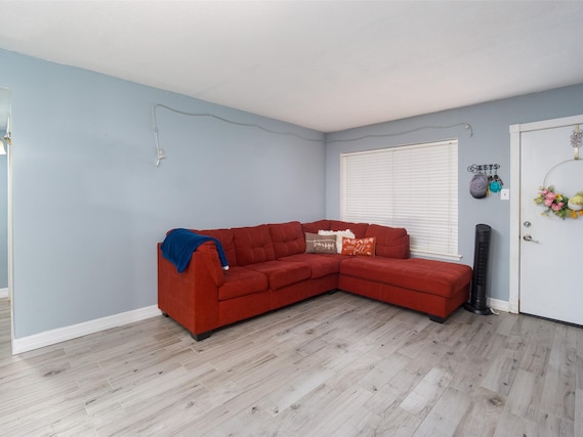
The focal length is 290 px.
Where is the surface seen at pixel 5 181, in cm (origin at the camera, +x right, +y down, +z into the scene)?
(-382, -49, 398)

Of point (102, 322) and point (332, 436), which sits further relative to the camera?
point (102, 322)

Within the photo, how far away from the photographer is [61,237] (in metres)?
2.72

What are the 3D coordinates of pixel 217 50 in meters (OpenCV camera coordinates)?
(-0.59, -1.35, 2.38)

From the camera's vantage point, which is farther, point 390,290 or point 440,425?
point 390,290

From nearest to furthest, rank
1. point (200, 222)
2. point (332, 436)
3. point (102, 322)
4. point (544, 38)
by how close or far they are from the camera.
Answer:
point (332, 436) < point (544, 38) < point (102, 322) < point (200, 222)

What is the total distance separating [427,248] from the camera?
4.12 meters

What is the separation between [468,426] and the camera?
5.52 feet

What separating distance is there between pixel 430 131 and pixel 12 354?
16.7 feet

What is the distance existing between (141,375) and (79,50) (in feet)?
8.60

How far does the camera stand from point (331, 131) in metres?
5.24

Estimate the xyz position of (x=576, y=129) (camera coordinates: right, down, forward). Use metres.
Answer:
(2.89, -0.90, 2.95)

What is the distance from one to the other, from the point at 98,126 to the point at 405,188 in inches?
152

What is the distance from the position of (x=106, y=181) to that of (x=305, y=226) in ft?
8.99

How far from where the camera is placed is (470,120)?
12.0 feet

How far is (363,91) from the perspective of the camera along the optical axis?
3244 millimetres

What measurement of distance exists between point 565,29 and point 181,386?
3.65 metres

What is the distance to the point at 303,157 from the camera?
4966 mm

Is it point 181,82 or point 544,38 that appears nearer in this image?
point 544,38

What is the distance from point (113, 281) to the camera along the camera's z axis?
9.86ft

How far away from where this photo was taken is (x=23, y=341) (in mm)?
2543

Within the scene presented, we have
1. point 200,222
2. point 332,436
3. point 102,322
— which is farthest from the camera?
point 200,222

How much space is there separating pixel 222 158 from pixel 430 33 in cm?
262
